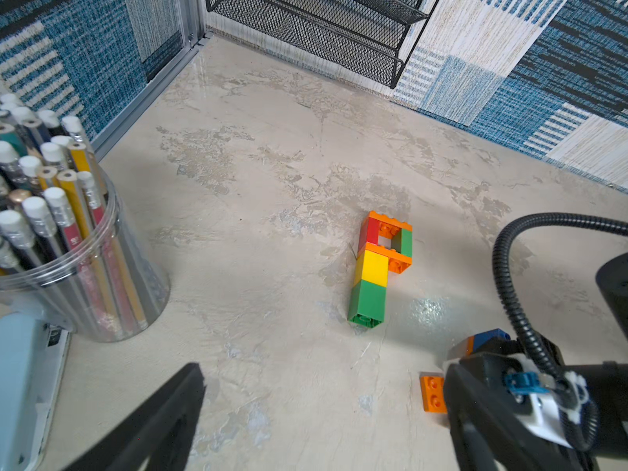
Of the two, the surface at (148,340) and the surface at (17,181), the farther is the surface at (148,340).
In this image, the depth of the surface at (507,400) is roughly 164 millimetres.
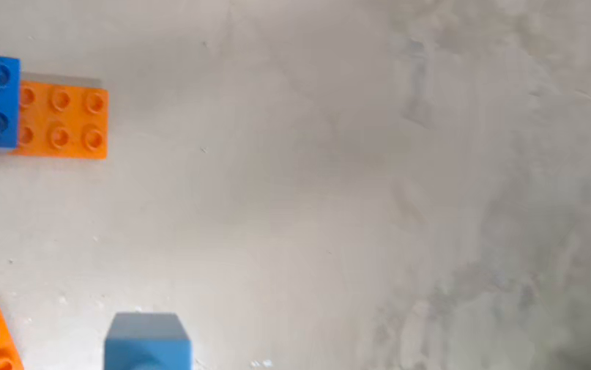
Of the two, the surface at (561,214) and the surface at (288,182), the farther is the surface at (561,214).
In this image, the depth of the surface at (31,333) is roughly 203 millimetres.
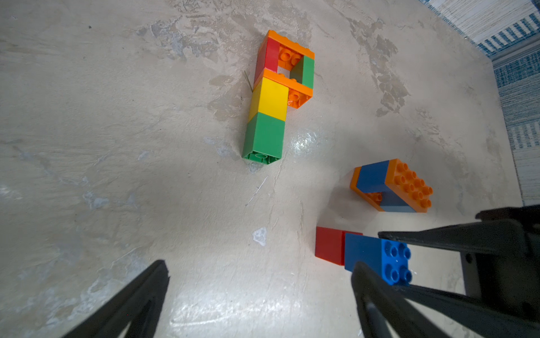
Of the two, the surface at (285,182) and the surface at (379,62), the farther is the surface at (379,62).
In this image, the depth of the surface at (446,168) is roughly 360 millimetres.
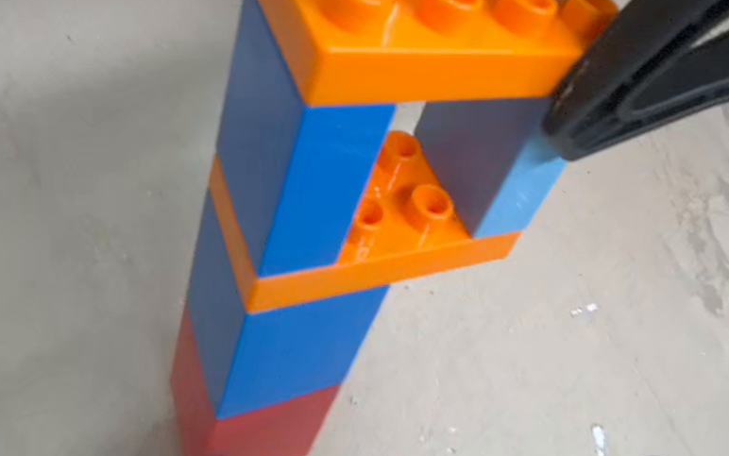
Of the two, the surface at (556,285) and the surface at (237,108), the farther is the surface at (556,285).
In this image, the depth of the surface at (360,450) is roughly 211 millimetres.
